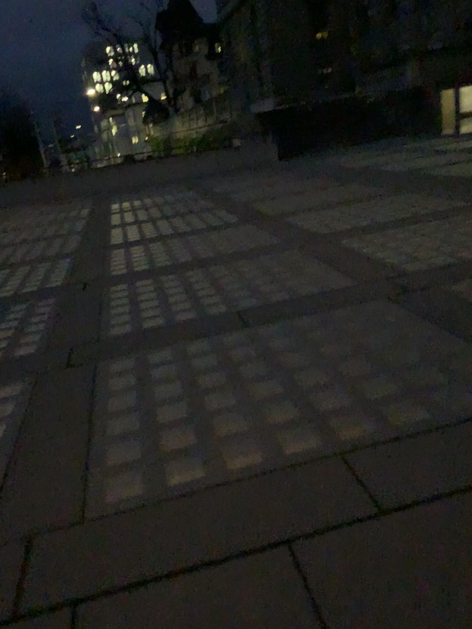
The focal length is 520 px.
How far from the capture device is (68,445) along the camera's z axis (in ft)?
8.87

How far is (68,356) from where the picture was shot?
388cm

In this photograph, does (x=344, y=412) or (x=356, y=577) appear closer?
(x=356, y=577)

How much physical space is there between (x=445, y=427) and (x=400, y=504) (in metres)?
0.55

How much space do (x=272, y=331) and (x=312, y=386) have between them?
901mm

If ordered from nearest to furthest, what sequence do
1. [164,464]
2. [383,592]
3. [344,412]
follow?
[383,592] → [164,464] → [344,412]

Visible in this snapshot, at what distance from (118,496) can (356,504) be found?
998 mm

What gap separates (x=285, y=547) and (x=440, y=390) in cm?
128

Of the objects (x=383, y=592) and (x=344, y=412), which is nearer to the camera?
(x=383, y=592)

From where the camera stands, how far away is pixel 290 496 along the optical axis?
2088 mm

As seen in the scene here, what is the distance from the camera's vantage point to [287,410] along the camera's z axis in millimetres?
2732

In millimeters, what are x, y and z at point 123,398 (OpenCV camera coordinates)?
(-668, 540, 3127)

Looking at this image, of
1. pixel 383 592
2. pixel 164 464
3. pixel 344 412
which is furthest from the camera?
pixel 344 412

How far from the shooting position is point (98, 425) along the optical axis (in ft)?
9.39

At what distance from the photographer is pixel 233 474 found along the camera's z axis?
7.46 ft

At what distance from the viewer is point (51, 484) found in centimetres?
239

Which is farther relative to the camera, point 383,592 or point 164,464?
point 164,464

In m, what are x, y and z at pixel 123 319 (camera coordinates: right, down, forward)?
(-0.96, 0.10, 4.49)

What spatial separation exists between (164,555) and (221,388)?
1.27 meters

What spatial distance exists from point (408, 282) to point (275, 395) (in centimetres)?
203

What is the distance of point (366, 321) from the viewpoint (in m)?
3.72

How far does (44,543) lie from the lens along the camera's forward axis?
6.63 ft

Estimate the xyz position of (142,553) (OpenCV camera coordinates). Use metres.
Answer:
(-0.33, 0.89, 1.90)
